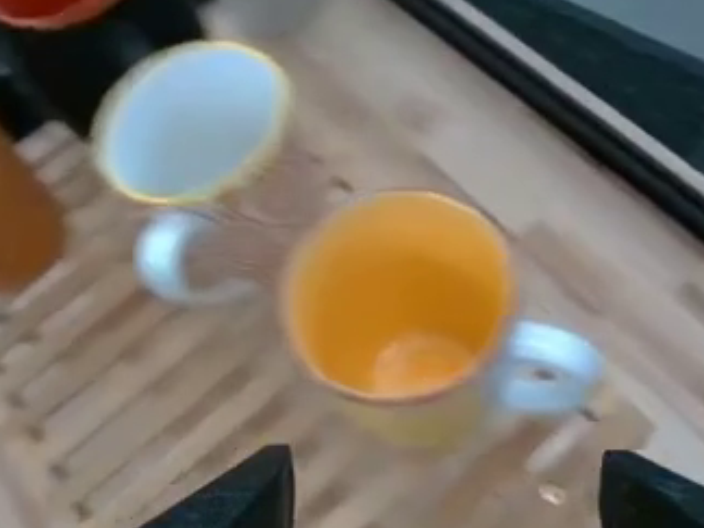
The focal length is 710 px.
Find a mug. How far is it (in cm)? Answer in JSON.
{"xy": [198, 151], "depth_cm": 32.3}
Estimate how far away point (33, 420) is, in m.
0.38
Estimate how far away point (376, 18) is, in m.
0.68
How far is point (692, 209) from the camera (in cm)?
52.9
